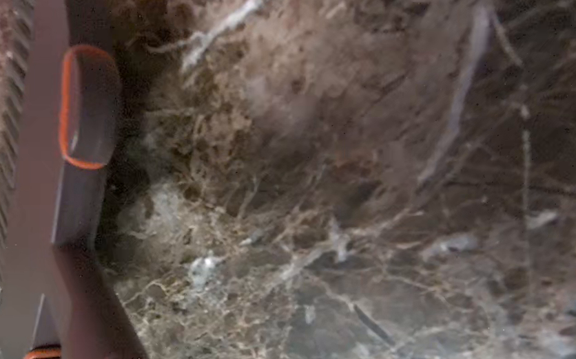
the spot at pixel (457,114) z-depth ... 0.134 m
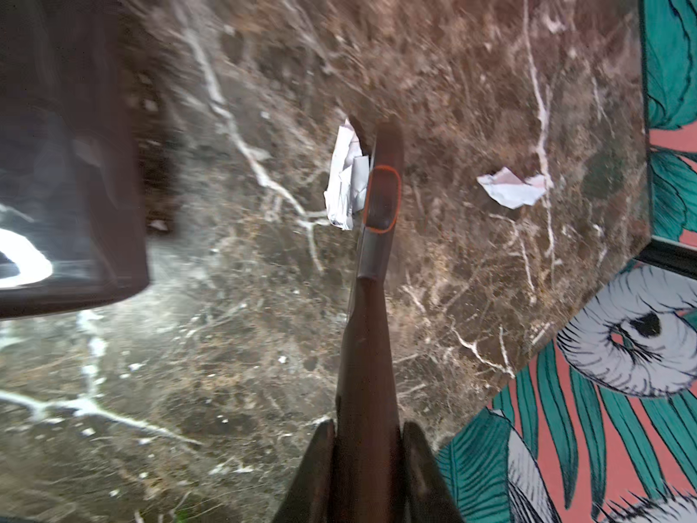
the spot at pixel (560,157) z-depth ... 0.314 m
